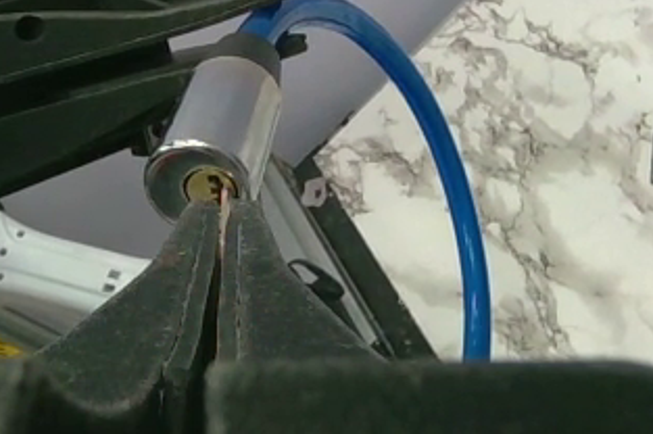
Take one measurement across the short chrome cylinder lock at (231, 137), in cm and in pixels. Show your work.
Actual size ≈ 2.2 cm
Edges: (177, 109), (268, 157)
Size in the image = √((268 − 177)² + (157 − 109)²) = 103 px
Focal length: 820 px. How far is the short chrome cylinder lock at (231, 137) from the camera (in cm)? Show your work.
Depth = focal length × actual size ÷ size in the image = 820 × 2.2 ÷ 103 = 17.5 cm
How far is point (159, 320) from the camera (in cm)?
9.0
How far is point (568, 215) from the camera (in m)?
0.564
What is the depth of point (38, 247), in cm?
59.2
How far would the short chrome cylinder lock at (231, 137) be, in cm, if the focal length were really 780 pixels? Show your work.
Depth = focal length × actual size ÷ size in the image = 780 × 2.2 ÷ 103 = 16.7 cm
